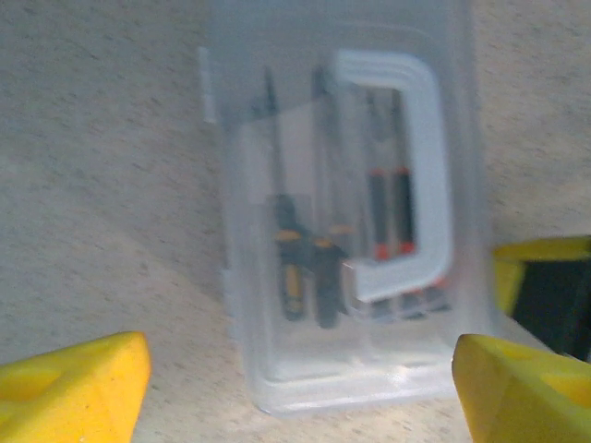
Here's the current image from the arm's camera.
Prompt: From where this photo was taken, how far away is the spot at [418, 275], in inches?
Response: Depth: 7.6 inches.

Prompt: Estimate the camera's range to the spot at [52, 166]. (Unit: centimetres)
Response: Estimated at 30.1 centimetres.

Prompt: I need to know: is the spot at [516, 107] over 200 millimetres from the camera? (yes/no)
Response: Yes

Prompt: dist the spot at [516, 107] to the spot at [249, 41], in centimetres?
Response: 24.2 centimetres or so.

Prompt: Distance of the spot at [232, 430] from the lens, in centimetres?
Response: It's about 31.1 centimetres away.

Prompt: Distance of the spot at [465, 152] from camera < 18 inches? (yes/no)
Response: Yes

